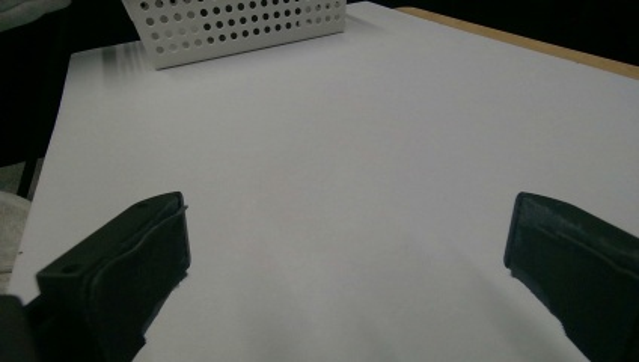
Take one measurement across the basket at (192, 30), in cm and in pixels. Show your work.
Physical size ≈ 24.4 cm
Opposite edges: (139, 34), (330, 34)
Apparent size = 330 − 139 = 191 px
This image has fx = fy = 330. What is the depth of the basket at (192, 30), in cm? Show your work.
Depth = focal length × physical size ÷ apparent size = 330 × 24.4 ÷ 191 = 42.2 cm
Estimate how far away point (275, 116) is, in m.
0.29
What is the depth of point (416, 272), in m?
0.16
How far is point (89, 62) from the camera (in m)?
0.42
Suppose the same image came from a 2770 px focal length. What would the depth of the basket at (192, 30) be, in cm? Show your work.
Depth = focal length × physical size ÷ apparent size = 2770 × 24.4 ÷ 191 = 353.9 cm
